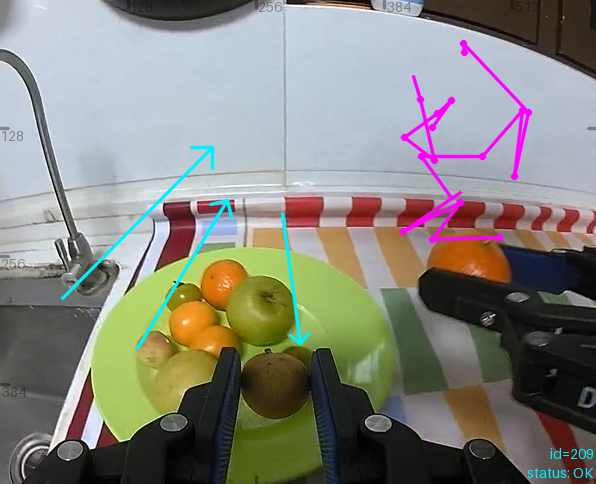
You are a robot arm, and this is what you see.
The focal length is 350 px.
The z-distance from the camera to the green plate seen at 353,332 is 25.4cm.
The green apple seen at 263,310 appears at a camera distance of 23.0cm.
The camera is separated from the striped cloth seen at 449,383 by 22.7cm.
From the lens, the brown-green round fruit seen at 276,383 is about 10.9cm away.
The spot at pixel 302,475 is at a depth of 15.8cm.
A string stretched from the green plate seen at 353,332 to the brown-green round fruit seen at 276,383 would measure 15.5cm.
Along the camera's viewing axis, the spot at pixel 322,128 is 36.6cm out.
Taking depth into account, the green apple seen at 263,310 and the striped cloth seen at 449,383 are 15.0cm apart.
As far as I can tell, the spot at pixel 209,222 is 39.4cm from the camera.
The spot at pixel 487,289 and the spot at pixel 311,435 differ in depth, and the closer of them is the spot at pixel 487,289.
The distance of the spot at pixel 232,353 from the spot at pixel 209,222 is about 30.0cm.
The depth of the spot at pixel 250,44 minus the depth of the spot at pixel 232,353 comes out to 19.7cm.
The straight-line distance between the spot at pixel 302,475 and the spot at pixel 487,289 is 13.6cm.
